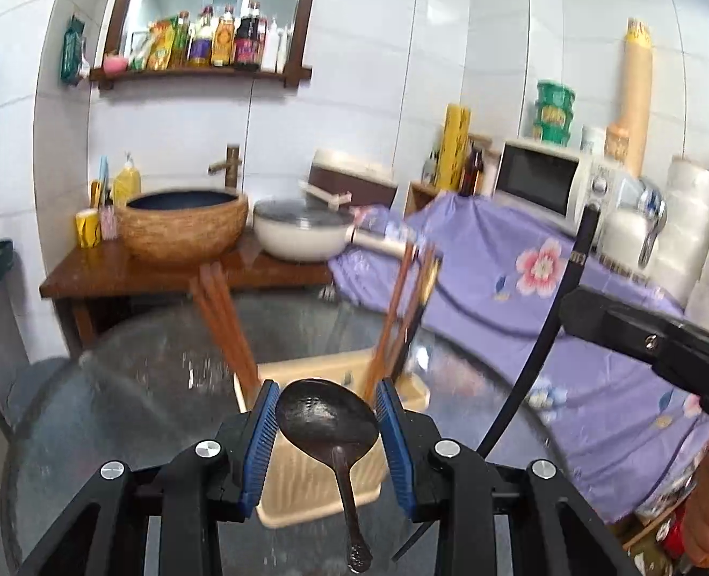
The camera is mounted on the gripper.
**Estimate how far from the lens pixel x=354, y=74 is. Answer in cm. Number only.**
107.1

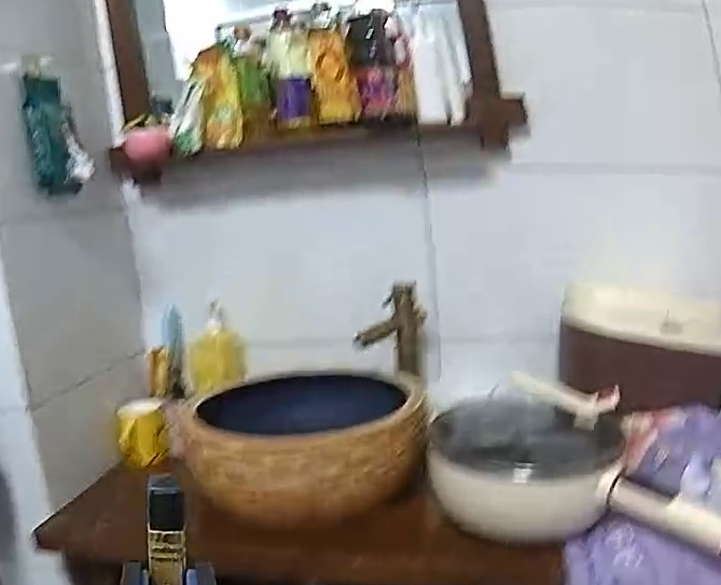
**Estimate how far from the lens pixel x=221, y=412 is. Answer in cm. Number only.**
108.1

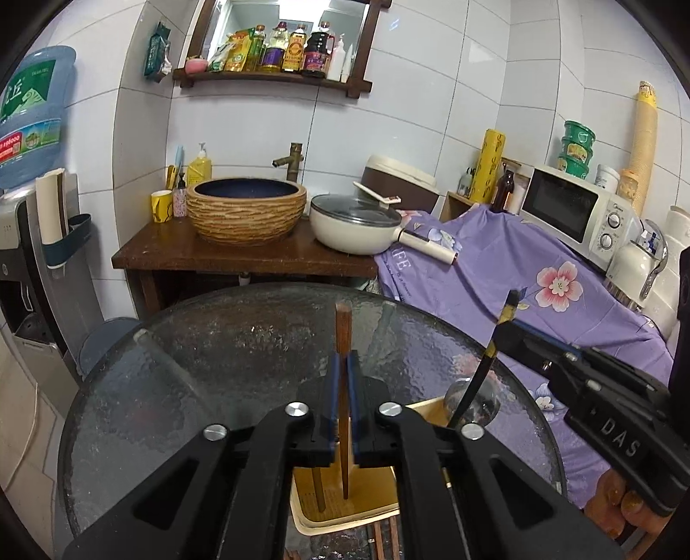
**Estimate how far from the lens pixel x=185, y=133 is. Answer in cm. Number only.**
77.0

